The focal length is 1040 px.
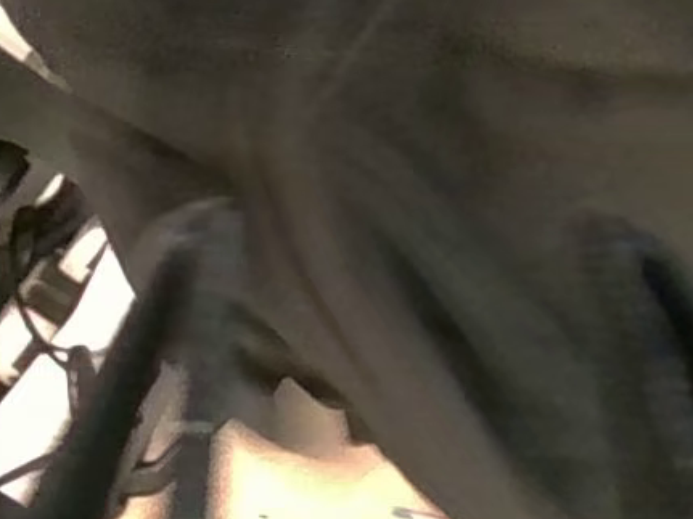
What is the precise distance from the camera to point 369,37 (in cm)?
21.4

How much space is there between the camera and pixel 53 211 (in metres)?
0.730

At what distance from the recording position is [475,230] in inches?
8.75

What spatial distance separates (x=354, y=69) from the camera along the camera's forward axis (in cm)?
21.5

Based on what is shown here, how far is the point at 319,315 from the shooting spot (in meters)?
0.231

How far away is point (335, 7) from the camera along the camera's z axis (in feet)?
0.694

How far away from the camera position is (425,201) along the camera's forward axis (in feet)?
0.728

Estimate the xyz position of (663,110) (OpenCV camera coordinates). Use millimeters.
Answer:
(62, -30, 207)

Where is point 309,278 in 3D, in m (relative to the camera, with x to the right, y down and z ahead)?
(-0.009, 0.004, 0.227)

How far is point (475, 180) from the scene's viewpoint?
220mm

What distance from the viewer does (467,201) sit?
0.222 m
